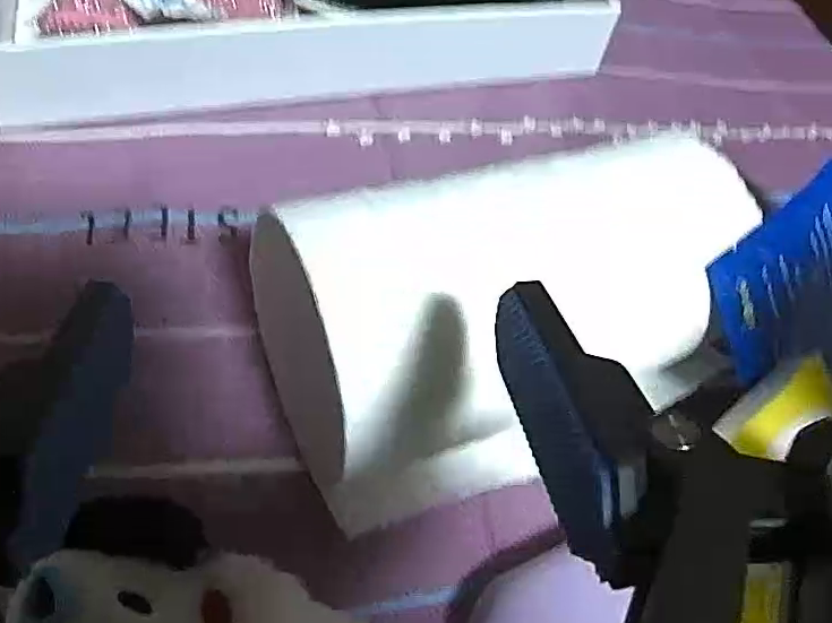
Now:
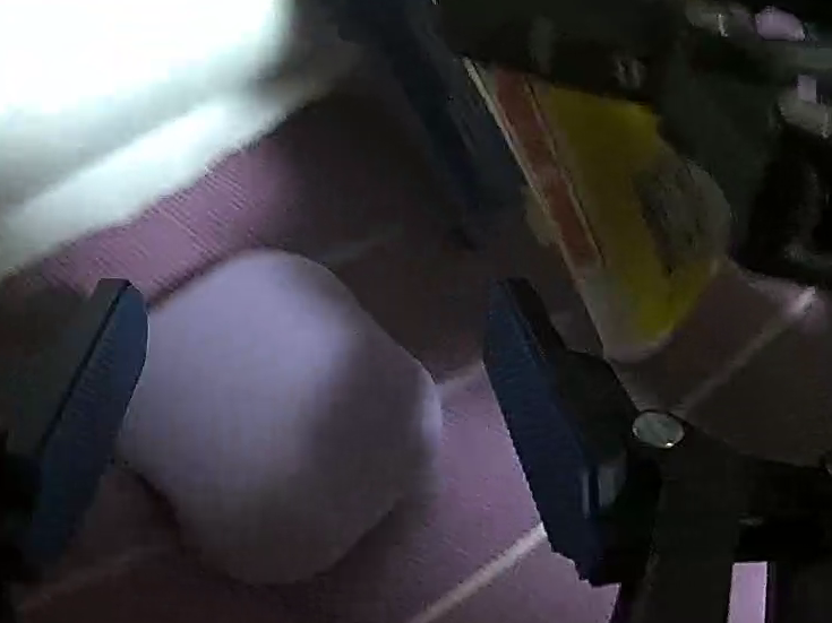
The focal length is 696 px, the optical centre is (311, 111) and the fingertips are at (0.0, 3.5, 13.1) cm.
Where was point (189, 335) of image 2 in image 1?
[544, 600]
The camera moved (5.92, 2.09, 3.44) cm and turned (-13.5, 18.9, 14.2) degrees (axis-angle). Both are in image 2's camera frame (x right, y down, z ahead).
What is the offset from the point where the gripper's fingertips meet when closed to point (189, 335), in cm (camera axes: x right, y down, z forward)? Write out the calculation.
Match in image 1: (544, 600)
Lens distortion: too large to triangulate
Estimated depth ~ 13.2 cm
Right of the camera ~ -2.4 cm
Down from the camera ~ 4.5 cm
Offset = (right, down, depth) - fingertips = (-2.4, 4.5, 13.2) - (0.0, 3.5, 13.1) = (-2.4, 1.0, 0.1) cm
If I closed now, would that point be between the fingertips? maybe
